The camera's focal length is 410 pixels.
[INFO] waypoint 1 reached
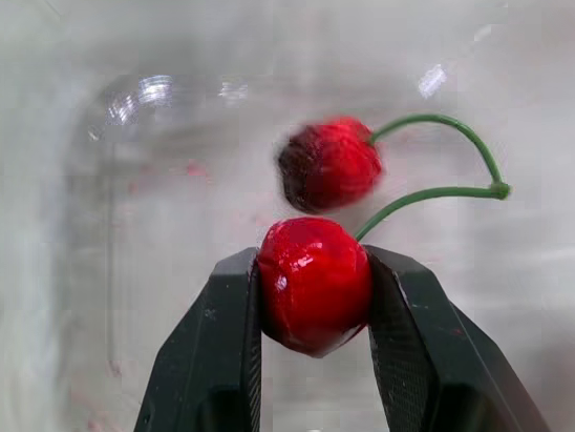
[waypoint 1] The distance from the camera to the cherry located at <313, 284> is 7.9 centimetres.
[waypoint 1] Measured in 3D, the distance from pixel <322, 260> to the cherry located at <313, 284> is 0.5 centimetres.
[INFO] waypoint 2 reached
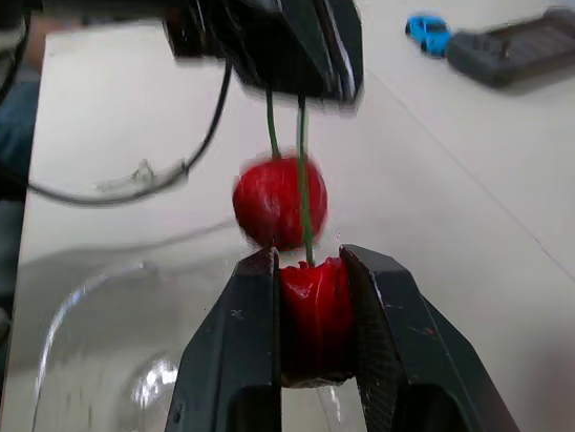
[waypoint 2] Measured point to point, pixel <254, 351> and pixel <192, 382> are 1.0 centimetres apart.
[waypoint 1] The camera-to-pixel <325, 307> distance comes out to 7.9 centimetres.
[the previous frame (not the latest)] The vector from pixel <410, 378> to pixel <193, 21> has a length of 12.7 centimetres.
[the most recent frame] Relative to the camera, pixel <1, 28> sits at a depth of 18.9 centimetres.
